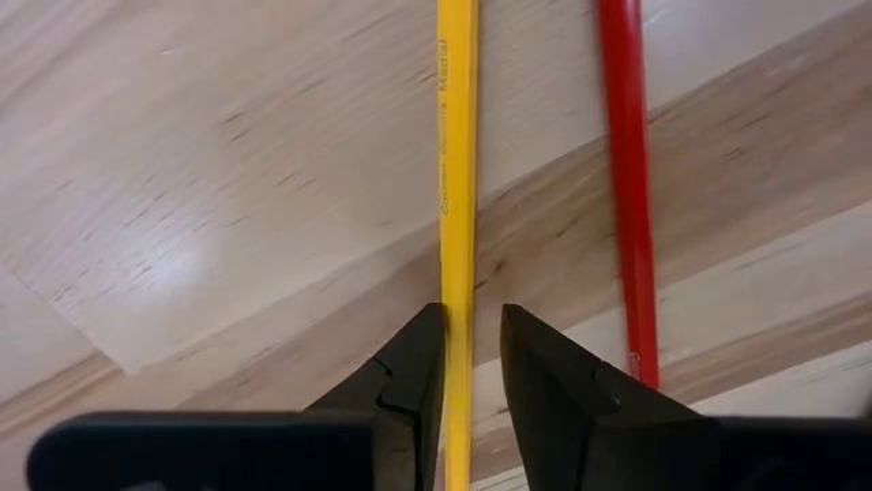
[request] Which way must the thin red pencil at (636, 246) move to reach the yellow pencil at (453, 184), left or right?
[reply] left
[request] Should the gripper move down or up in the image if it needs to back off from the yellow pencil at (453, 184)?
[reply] down
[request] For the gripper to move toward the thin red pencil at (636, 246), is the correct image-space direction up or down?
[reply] up
